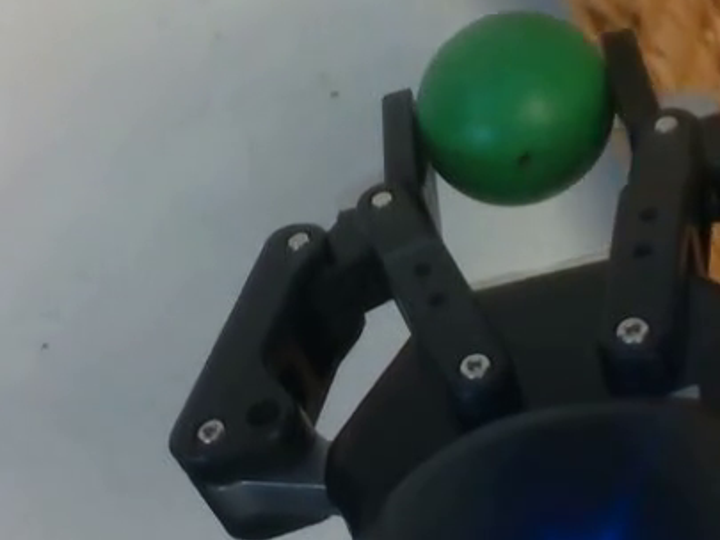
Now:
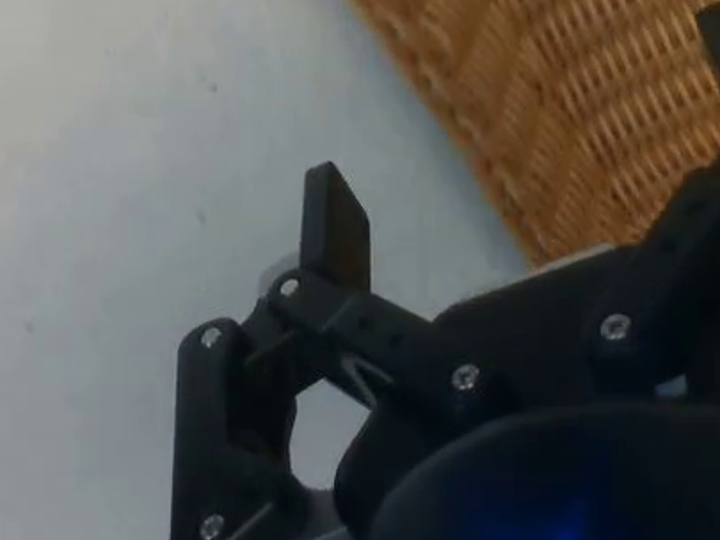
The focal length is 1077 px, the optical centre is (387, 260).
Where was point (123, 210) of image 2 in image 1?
[194, 219]
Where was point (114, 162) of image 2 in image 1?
[196, 164]
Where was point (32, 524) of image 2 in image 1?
out of view
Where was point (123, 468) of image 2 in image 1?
[125, 503]
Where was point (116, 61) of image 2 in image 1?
[227, 47]
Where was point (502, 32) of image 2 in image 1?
[710, 72]
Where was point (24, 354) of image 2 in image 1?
[34, 369]
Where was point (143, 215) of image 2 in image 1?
[216, 228]
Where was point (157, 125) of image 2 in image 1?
[258, 127]
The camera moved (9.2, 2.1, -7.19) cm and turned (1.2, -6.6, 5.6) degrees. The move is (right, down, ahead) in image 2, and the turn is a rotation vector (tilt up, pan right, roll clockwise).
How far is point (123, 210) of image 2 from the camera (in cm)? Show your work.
In image 1: (194, 219)
Lens distortion: small
Corrected for the turn = (194, 219) rotated by (-1.2, 6.6, -5.6) degrees = (318, 255)
Parallax in x = 318 - 123 = 195 px
Pixels from centre = 318 - 387 = -69 px
Depth = (focal length * move right - pixels from centre * move ahead) / parallax = (1077 * 9.2 - (-69) * (-7.19)) / 195 = (9908.4 - 496.11) / 195 = 9412.29 / 195 = 48.3 cm
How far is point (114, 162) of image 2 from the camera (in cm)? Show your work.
In image 1: (196, 164)
Lens distortion: small
Corrected for the turn = (196, 164) rotated by (-1.2, 6.6, -5.6) degrees = (315, 201)
Parallax in x = 315 - 114 = 201 px
Pixels from centre = 315 - 387 = -72 px
Depth = (focal length * move right - pixels from centre * move ahead) / parallax = (1077 * 9.2 - (-72) * (-7.19)) / 201 = (9908.4 - 517.68) / 201 = 9390.72 / 201 = 46.7 cm
